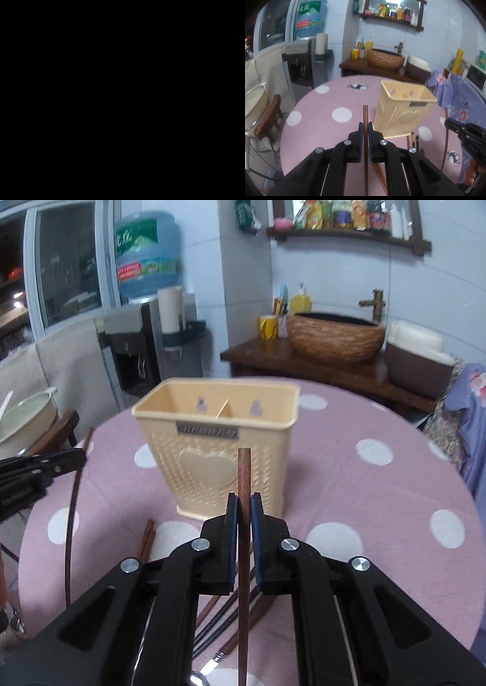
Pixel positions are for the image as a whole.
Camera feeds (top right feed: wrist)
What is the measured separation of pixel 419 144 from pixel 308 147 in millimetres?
343

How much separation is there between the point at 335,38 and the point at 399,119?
2.799ft

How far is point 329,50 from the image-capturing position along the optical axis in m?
0.695

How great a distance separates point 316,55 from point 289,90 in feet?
1.701

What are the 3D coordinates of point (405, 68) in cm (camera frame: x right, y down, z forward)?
(43.4, -35.5, 90.7)

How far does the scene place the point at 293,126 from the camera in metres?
0.232

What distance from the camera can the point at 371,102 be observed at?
387 millimetres

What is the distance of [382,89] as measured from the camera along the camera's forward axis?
196mm

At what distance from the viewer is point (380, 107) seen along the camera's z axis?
8.70 inches

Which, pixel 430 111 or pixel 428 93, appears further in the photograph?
pixel 430 111

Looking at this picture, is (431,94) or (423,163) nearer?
(423,163)

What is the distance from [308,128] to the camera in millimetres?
245

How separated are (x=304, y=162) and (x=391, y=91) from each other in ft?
0.736

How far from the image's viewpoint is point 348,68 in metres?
0.768

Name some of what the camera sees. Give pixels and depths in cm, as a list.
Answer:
- pink polka-dot table [320, 128]: 25.5 cm

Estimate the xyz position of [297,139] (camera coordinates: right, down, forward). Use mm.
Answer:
(-206, 115, 204)

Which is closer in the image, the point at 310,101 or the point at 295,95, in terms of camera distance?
the point at 310,101

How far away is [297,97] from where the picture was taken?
0.803m
